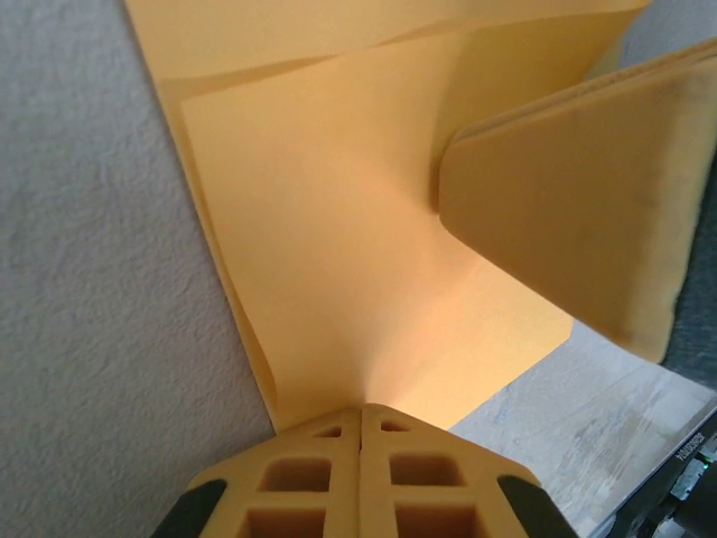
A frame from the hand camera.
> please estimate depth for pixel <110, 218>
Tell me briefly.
Estimated at 52 millimeters.
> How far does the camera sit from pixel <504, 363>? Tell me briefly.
It's about 122 millimeters away.
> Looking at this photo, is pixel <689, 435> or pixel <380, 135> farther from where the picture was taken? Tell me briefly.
Pixel <689, 435> is the farther one.
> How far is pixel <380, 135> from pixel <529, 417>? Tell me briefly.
roughly 121 millimeters
